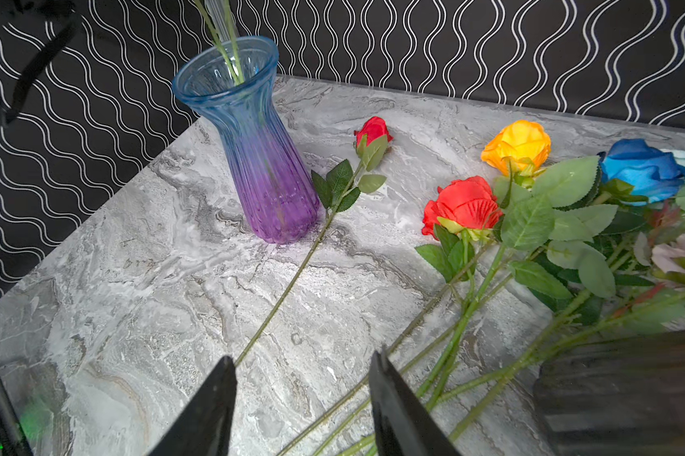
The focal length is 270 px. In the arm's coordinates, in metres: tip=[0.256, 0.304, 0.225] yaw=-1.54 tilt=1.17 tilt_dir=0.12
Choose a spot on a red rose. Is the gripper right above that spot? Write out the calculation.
Red rose: at (464, 204)
Going straight down, the gripper lands at: (349, 423)
Gap right in the picture ≈ 0.155 m
Gap up in the picture ≈ 0.179 m
Picture right, in the arm's axes = (cos(yaw), sin(yaw)) = (cos(-1.54), sin(-1.54)) = (0.031, -1.000)
Picture up, in the arm's axes = (-sin(yaw), cos(yaw)) = (1.000, 0.031)
Move = gap right · picture right + gap up · picture up = 0.155 · (0.031, -1.000) + 0.179 · (1.000, 0.031) = (0.184, -0.149) m
Goal = tip + move = (0.256, 0.304) + (0.184, -0.149) = (0.440, 0.155) m
Length of the move = √(0.184² + (-0.149)²) = 0.237 m
Lined up (within 0.02 m)? 0.237 ≥ 0.02, so no
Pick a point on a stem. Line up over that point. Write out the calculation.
Stem: at (350, 183)
Going straight down, the gripper lands at: (349, 423)
Gap right in the picture ≈ 0.035 m
Gap up in the picture ≈ 0.271 m
Picture right, in the arm's axes = (cos(yaw), sin(yaw)) = (cos(-1.54), sin(-1.54)) = (0.031, -1.000)
Picture up, in the arm's axes = (-sin(yaw), cos(yaw)) = (1.000, 0.031)
Move = gap right · picture right + gap up · picture up = 0.035 · (0.031, -1.000) + 0.271 · (1.000, 0.031) = (0.272, -0.027) m
Goal = tip + move = (0.256, 0.304) + (0.272, -0.027) = (0.528, 0.277) m
Length of the move = √(0.272² + (-0.027)²) = 0.273 m
Lined up before the move (within 0.02 m)? 0.273 ≥ 0.02, so no
